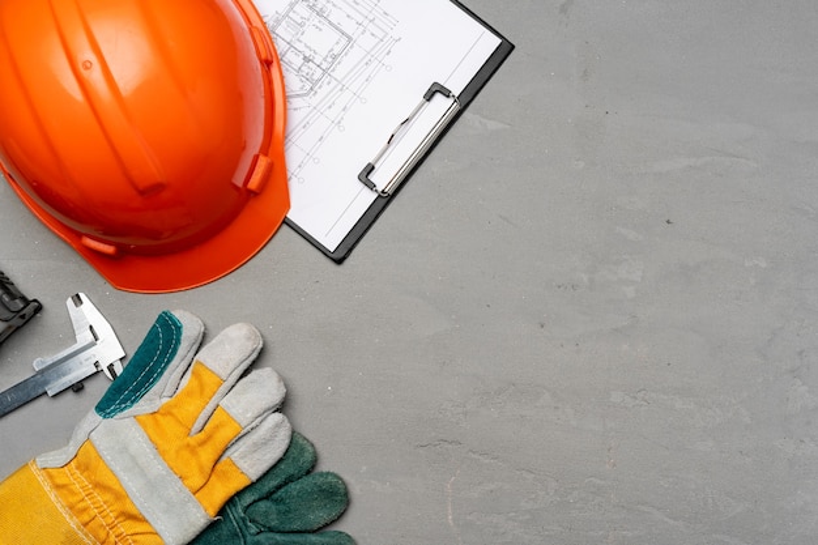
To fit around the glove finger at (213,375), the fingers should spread 3.6 cm.
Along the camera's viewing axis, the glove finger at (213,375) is 99.4 cm out.
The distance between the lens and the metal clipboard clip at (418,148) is 103.2 cm.
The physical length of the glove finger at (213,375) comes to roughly 9.6 cm.
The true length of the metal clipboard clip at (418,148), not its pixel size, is 10.2 cm.
